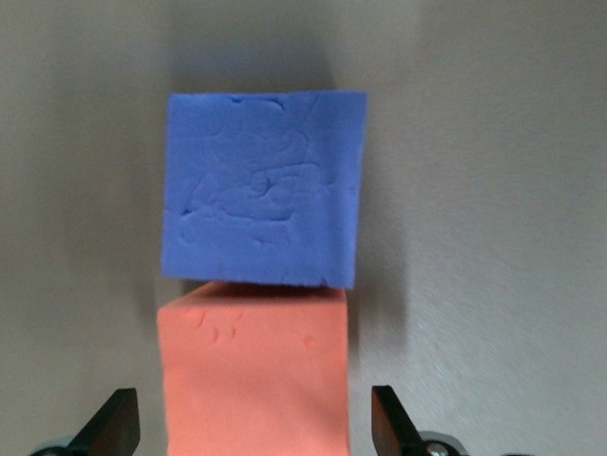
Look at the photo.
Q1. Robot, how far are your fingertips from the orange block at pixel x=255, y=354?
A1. 51 millimeters

